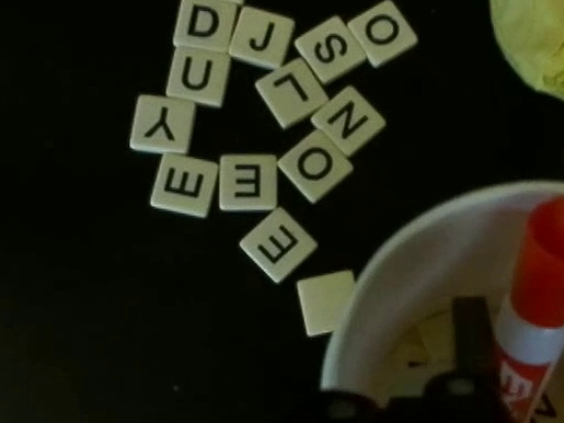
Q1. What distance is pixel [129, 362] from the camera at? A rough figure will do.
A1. From where the picture was taken, pixel [129, 362] is about 27 cm away.

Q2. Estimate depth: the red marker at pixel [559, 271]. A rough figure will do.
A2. Measured from the camera, the red marker at pixel [559, 271] is 14 cm away.

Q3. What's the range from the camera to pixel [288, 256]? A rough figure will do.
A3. The range from the camera to pixel [288, 256] is 27 cm.

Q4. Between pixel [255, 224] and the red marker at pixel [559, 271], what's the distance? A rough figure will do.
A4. Measured point to point, pixel [255, 224] and the red marker at pixel [559, 271] are 14 cm apart.

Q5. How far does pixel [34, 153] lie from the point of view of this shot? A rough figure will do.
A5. Pixel [34, 153] lies at roughly 28 cm from the camera.

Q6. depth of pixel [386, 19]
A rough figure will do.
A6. From the look of it, pixel [386, 19] is 28 cm from the camera.

